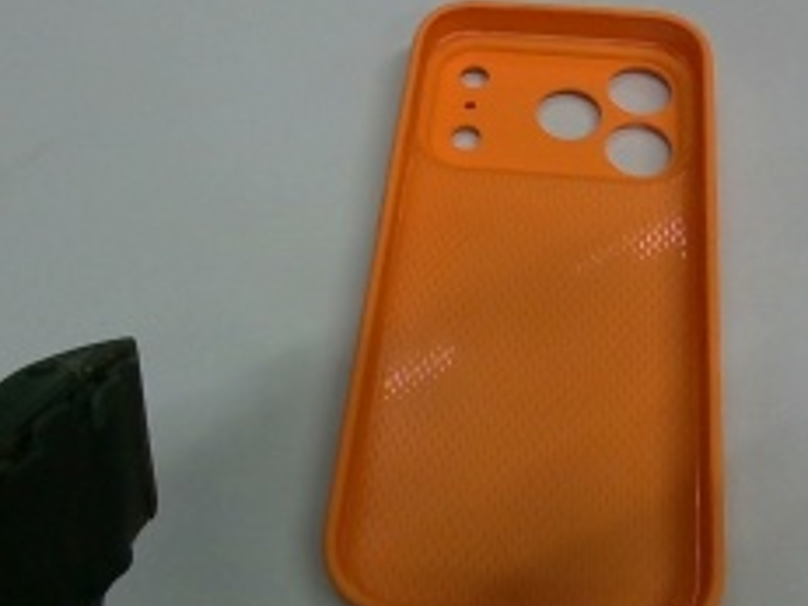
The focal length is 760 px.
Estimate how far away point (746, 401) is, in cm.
16.3
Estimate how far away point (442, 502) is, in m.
0.154
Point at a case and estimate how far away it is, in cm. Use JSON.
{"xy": [536, 327], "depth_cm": 17.0}
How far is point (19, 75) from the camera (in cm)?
21.1
